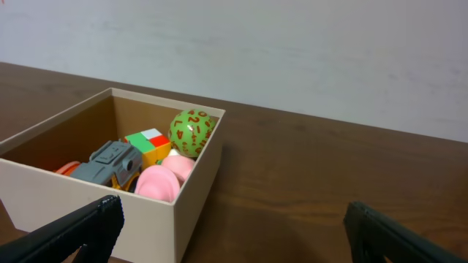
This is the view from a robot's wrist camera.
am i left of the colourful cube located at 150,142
no
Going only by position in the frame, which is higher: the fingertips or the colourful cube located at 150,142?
the colourful cube located at 150,142
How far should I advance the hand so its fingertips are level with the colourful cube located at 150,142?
0.224 m
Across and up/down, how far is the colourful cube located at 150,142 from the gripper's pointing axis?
0.116 m to the left / 0.082 m down
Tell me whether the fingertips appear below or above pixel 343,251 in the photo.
above
